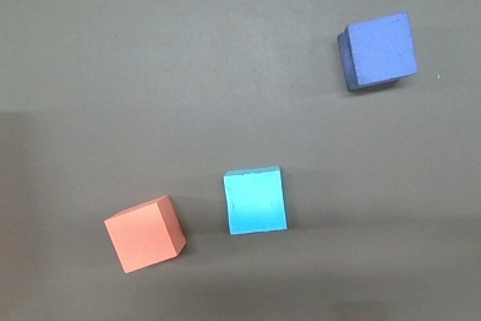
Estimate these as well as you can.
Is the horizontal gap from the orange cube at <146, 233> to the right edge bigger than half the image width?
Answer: yes
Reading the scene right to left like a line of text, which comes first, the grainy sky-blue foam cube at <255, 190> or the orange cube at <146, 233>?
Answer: the grainy sky-blue foam cube
